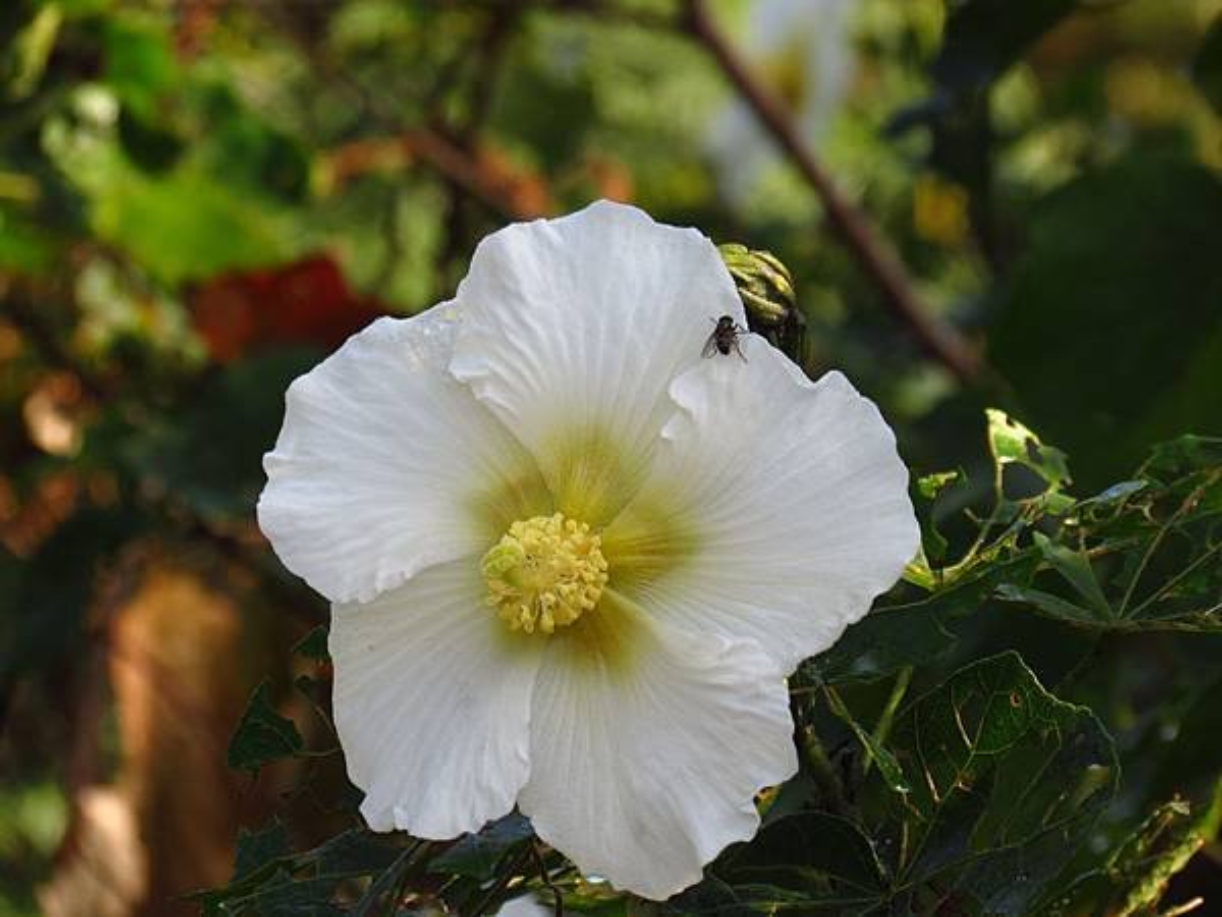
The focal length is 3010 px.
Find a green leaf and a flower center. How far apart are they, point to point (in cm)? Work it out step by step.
Green leaf: at (996, 785), depth ≈ 48.3 cm
Flower center: at (544, 573), depth ≈ 47.4 cm
Gap across the image ≈ 8.0 cm
Depth gap = 48.3 − 47.4 = 0.9 cm
Straight-line distance = √(gap across the image² + depth gap²) = √(8.0² + 0.9²) = 8.1 cm
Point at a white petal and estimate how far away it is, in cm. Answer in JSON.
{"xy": [770, 506], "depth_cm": 47.1}
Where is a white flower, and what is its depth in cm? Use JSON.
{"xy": [583, 545], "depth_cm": 48.8}
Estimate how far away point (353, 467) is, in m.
0.477
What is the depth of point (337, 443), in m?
0.478
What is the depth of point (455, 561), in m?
0.488
